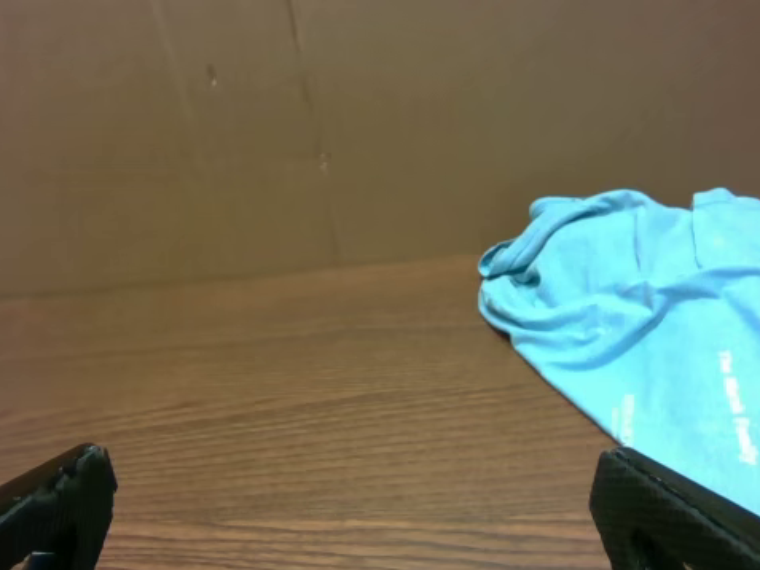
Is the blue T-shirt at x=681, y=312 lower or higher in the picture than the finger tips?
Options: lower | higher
higher
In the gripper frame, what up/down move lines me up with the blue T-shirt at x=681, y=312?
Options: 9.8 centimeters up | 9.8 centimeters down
9.8 centimeters down
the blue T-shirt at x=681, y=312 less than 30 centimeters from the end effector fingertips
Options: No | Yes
No
